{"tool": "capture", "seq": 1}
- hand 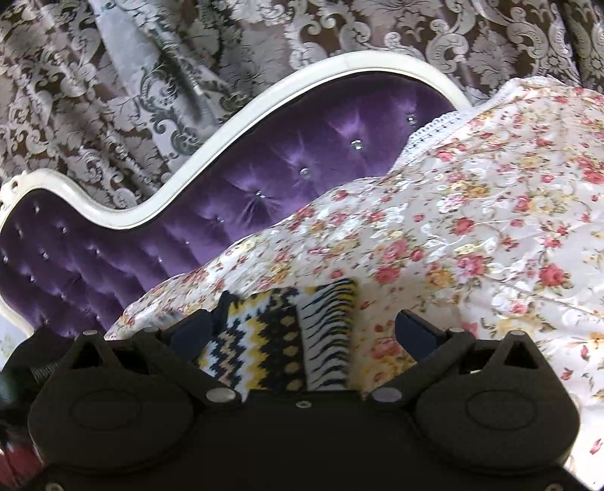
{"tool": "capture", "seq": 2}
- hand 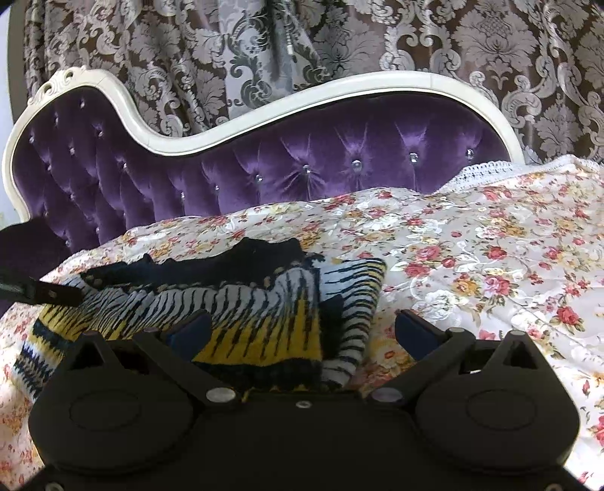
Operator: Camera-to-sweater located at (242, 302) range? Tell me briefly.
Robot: 20.4 centimetres or so.
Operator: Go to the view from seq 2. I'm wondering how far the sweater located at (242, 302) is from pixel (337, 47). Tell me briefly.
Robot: Looks like 43.8 centimetres.
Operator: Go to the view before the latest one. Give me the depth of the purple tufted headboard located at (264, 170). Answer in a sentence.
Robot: I'd say 43.2 centimetres.
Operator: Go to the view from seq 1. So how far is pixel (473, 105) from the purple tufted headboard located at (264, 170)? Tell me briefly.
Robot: Best guess: 37.6 centimetres.
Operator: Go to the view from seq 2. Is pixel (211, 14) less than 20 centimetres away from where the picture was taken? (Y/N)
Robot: N
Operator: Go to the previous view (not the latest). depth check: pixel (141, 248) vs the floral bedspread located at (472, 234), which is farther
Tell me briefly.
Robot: Pixel (141, 248), by depth.
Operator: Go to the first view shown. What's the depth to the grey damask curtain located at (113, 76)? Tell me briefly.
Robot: 35.8 centimetres.
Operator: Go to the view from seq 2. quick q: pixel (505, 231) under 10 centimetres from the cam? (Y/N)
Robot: N
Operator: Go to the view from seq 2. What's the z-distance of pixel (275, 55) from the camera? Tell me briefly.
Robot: Depth: 40.9 centimetres.
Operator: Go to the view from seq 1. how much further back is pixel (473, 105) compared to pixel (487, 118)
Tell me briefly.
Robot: Roughly 5.1 centimetres farther from the camera.
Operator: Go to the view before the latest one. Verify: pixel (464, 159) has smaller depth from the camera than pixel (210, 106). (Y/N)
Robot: Y
